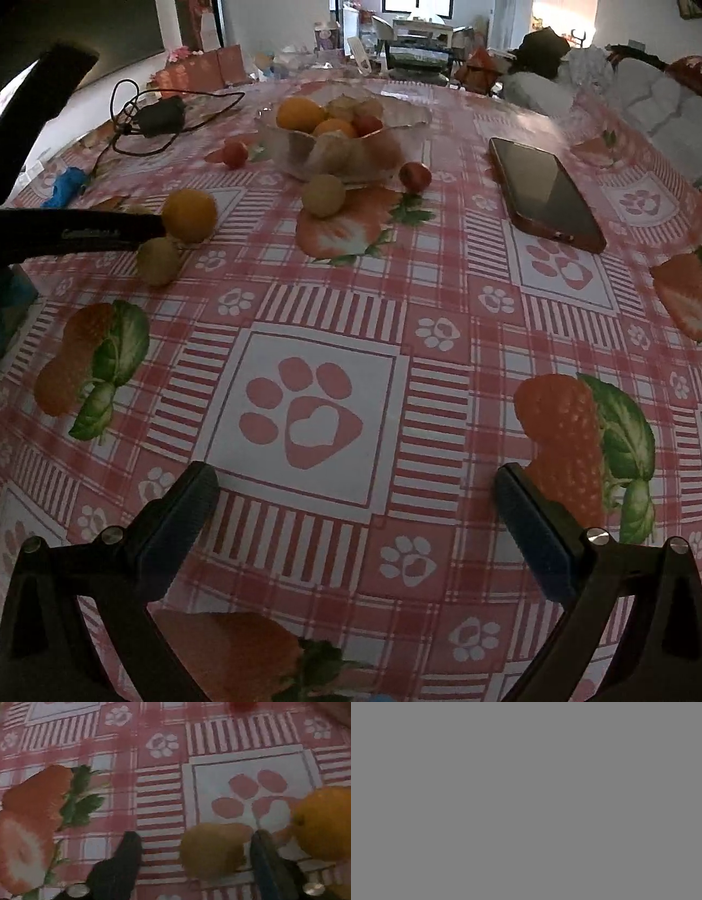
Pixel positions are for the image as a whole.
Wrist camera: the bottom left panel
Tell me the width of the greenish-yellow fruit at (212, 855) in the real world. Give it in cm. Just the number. 2.7
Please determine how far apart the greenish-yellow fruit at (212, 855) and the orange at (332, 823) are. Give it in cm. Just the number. 5.1
